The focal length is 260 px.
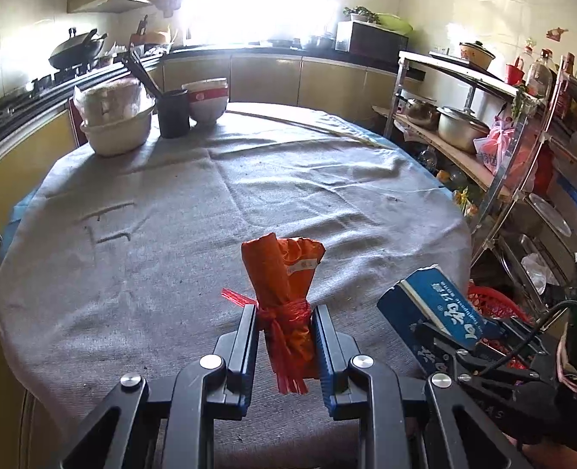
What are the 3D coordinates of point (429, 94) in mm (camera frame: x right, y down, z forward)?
(941, -938, 1384)

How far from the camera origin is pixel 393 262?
11.77 inches

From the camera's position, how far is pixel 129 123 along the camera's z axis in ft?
1.416

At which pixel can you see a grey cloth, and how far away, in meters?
[155,230], 0.305 meters

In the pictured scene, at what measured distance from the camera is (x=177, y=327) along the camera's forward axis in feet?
0.702

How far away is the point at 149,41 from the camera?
129.9 centimetres

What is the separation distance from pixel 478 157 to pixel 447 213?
0.634 meters

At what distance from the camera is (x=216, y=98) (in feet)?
1.792

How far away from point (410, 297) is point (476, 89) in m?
1.433

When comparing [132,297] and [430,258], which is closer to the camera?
[132,297]

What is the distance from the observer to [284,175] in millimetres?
428

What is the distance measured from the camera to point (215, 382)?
7.1 cm

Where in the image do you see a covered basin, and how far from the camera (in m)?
(115, 122), 0.405 m

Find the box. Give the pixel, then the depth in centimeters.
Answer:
(432, 302), 18.7 centimeters

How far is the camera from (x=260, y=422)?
0.529 ft

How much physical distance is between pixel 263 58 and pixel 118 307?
1.604 m

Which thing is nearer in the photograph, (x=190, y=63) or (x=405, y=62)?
(x=405, y=62)

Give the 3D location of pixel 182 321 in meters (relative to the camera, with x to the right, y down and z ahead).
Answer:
(-0.097, 0.079, 0.220)

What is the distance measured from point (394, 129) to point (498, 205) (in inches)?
32.03

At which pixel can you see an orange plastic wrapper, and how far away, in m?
[283,273], 0.108 m

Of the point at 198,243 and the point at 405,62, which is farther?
the point at 405,62
